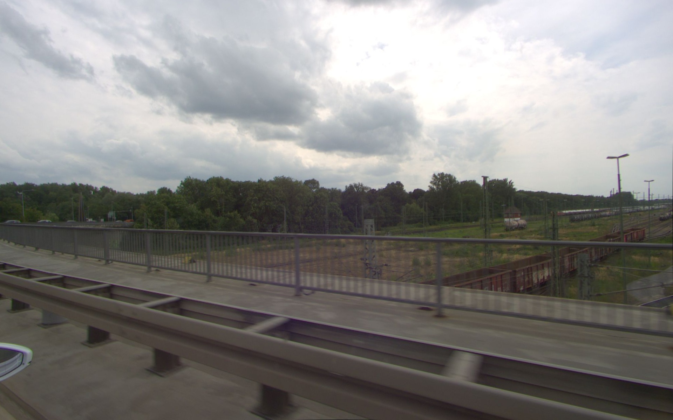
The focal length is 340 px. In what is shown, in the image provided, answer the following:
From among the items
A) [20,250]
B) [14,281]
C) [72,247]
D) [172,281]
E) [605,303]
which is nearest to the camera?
[14,281]

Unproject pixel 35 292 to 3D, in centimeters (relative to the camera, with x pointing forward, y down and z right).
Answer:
(411, 87, -361)

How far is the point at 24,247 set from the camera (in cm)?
1450

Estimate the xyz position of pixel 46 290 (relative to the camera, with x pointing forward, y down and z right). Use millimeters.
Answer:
(4091, 848, -3448)

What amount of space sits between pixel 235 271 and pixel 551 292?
42.1 metres

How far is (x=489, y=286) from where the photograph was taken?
32255 mm

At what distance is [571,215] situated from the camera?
4541cm

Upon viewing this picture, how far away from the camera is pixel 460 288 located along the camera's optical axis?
2943 centimetres

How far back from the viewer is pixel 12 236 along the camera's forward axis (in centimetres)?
1840

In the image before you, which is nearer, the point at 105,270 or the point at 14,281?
the point at 14,281

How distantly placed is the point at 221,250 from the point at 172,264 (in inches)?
123

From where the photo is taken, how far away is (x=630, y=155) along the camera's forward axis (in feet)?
70.0

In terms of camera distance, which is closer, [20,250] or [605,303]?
[20,250]

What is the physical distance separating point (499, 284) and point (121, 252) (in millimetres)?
32939

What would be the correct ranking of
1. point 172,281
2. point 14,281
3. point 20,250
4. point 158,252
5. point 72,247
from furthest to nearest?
point 20,250, point 72,247, point 158,252, point 172,281, point 14,281

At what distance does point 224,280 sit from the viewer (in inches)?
275

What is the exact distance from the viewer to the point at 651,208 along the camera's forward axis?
4955 centimetres

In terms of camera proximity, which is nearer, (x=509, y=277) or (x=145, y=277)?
(x=145, y=277)

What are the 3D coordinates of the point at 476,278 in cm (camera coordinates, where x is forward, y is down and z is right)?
(3629, 635, 1474)

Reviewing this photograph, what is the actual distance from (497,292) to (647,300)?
16.2 metres

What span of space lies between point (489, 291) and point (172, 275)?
101 ft

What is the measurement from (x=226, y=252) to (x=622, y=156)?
82.8 ft

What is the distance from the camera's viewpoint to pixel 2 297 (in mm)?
5893
